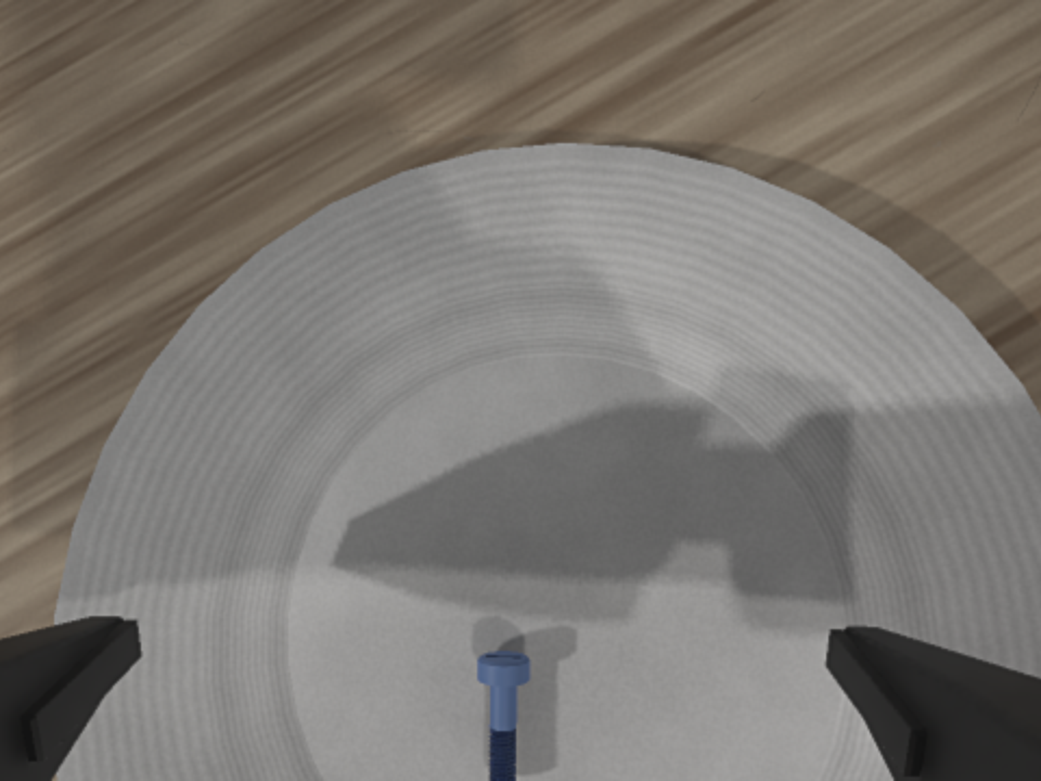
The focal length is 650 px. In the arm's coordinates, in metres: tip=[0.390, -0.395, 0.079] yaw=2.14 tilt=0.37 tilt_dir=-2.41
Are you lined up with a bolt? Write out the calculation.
Bolt: pixel (504, 732)
Spot straight below the gripper: (495, 616)
Error right in the picture ≈ 0.003 m
Error up in the picture ≈ -0.018 m
Picture right, in the arm's axes = (cos(yaw), sin(yaw)) = (cos(2.14), sin(2.14)) = (-0.539, 0.842)
Picture up, in the arm's axes = (-sin(yaw), cos(yaw)) = (-0.842, -0.539)
Move = error right × picture right + error up × picture up = 0.003 × (-0.539, 0.842) + (-0.018) × (-0.842, -0.539) = (0.014, 0.012) m
New position = tip + move = (0.390, -0.395) + (0.014, 0.012) = (0.404, -0.383) m
Distance to move = √(0.014² + 0.012²) = 0.018 m
Lined up (within 0.02 m)? 0.018 < 0.02, so yes
